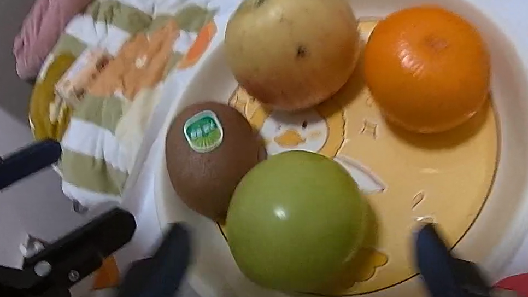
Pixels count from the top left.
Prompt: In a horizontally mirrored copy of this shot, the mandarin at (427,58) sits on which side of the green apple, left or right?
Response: left

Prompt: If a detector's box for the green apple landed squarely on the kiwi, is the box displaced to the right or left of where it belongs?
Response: left

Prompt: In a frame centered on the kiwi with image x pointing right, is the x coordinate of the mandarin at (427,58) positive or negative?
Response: positive

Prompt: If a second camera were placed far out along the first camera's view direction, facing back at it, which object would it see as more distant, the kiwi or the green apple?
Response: the green apple

